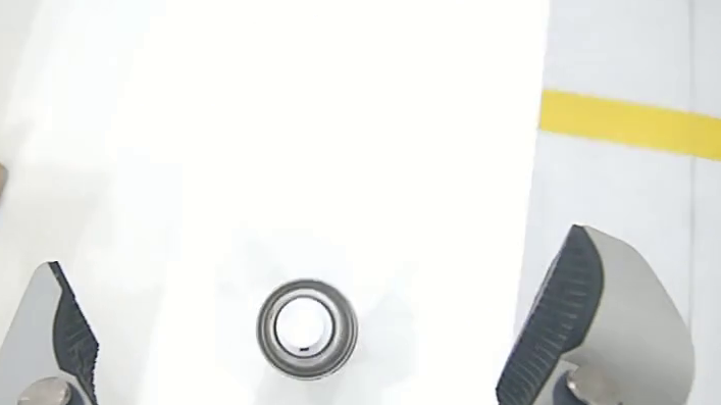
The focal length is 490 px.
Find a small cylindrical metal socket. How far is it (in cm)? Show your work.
Position in the image: (308, 326)
Edge pixels: (271, 294), (343, 366)
Apparent span = sqrt((343 - 271)**2 + (366 - 294)**2) = 102 px
True span ~ 4.2 cm
Depth = focal length * true span / apparent span = 490 * 4.2 / 102 = 20.2 cm
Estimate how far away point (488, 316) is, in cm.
29.5
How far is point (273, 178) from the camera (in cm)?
32.2
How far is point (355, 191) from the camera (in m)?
0.318
